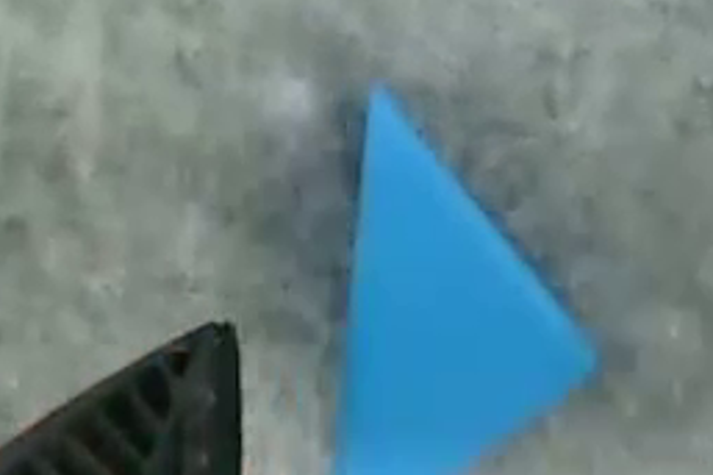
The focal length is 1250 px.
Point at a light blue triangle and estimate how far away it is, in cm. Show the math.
Position in the image: (445, 320)
Edges: (346, 323), (595, 346)
Apparent span = √((595 - 346)² + (346 - 323)²) = 250 px
Real span ≈ 2.5 cm
Depth = focal length · real span / apparent span = 1250 · 2.5 / 250 = 12.5 cm
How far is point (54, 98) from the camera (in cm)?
12.9
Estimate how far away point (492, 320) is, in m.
0.122
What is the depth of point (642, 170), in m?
0.127
